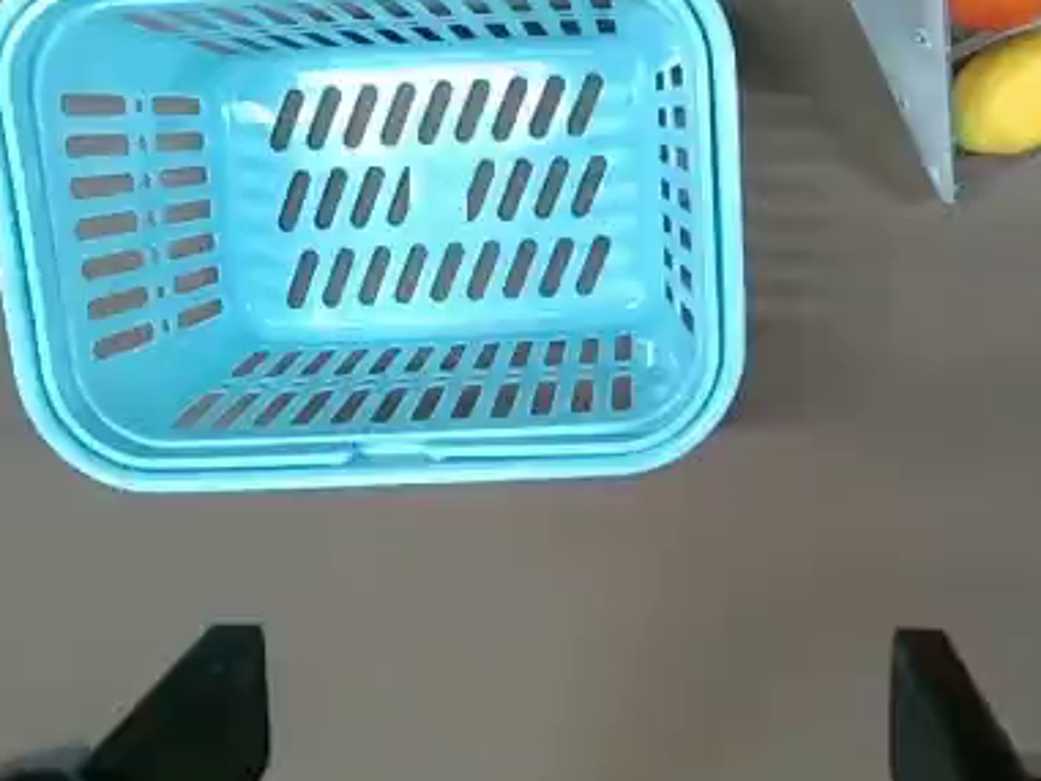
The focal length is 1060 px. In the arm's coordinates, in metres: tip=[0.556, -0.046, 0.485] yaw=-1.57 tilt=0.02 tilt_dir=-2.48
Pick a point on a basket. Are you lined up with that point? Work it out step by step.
Basket: pixel (689, 178)
Going straight down, the gripper lands at: (630, 271)
Offset right in the image ~ 0.030 m
Offset up in the image ~ 0.058 m
Image right, in the arm's axes = (cos(yaw), sin(yaw)) = (cos(-1.57), sin(-1.57)) = (0.001, -1.000)
Image up, in the arm's axes = (-sin(yaw), cos(yaw)) = (1.000, 0.001)
Move = offset right * image right + offset up * image up = 0.030 * (0.001, -1.000) + 0.058 * (1.000, 0.001) = (0.058, -0.030) m
Goal = tip + move = (0.556, -0.046) + (0.058, -0.030) = (0.614, -0.076) m
Length of the move = sqrt(0.058**2 + (-0.030)**2) = 0.065 m
Lined up (within 0.02 m)? 0.065 >= 0.02, so no
